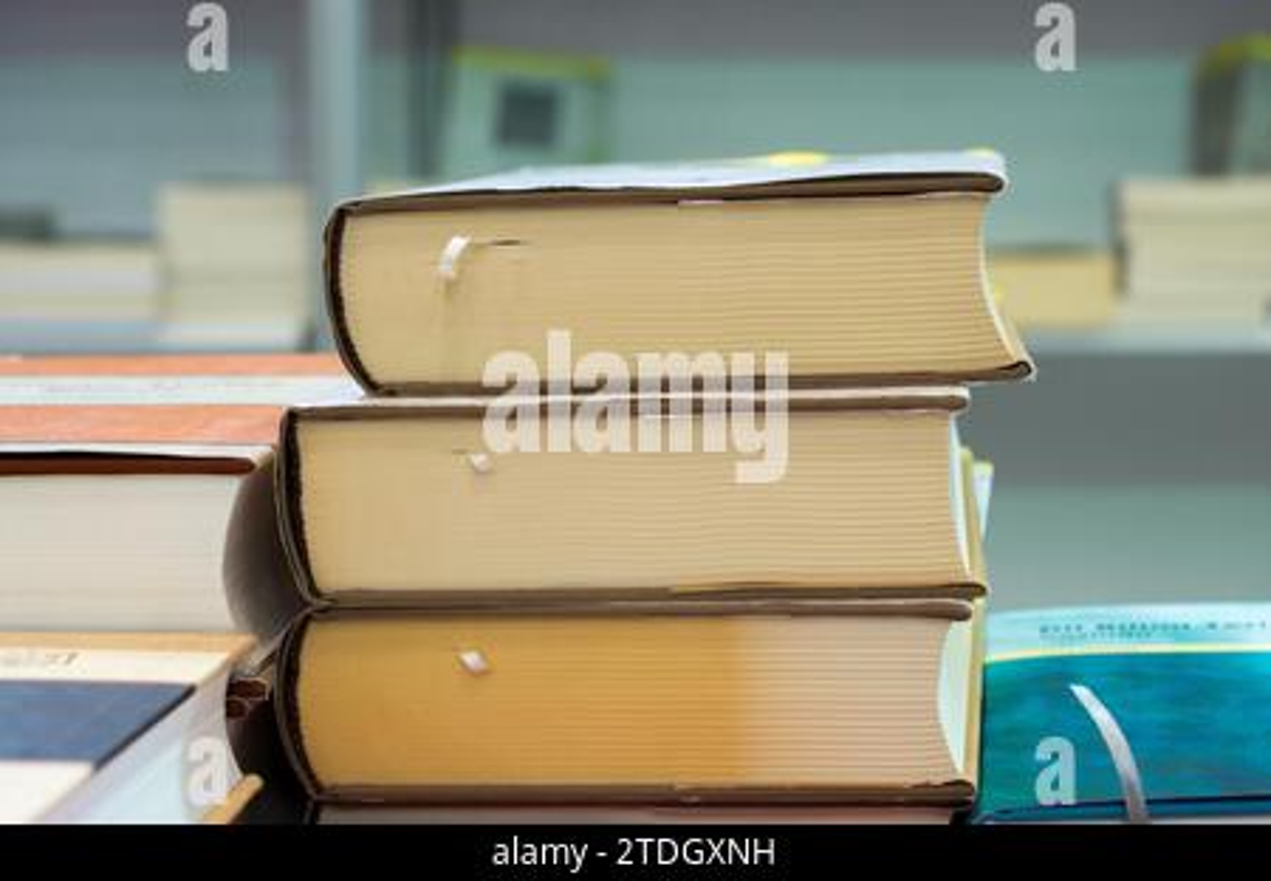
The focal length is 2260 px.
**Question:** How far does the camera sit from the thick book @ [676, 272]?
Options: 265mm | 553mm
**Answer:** 553mm

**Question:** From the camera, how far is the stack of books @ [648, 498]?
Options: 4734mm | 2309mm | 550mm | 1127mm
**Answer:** 550mm

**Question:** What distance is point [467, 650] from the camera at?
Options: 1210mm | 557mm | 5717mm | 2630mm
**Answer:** 557mm

